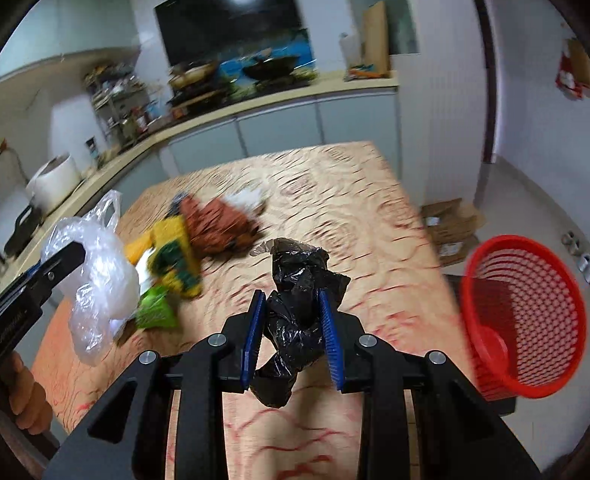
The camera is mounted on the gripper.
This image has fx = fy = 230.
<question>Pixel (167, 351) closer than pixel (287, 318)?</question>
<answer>nope</answer>
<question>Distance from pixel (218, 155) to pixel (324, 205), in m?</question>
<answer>0.873 metres</answer>
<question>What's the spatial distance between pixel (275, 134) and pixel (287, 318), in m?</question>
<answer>0.998 metres</answer>
